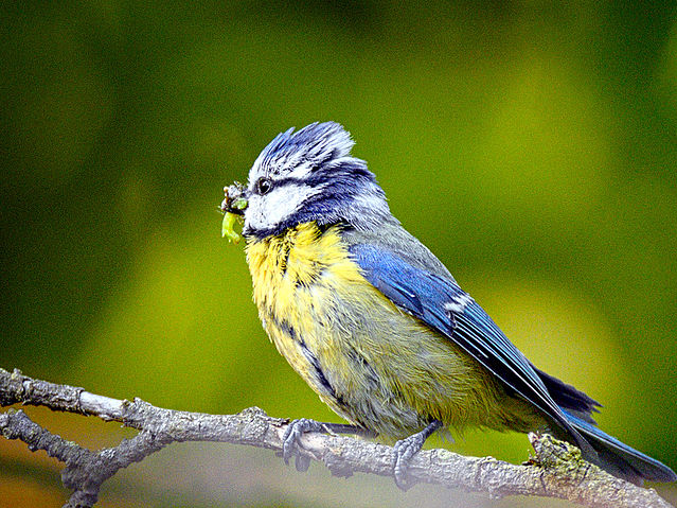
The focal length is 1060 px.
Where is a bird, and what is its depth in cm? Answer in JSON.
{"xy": [389, 316], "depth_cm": 21.8}
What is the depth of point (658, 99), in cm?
25.9
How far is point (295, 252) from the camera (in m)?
0.221
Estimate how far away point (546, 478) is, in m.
0.187
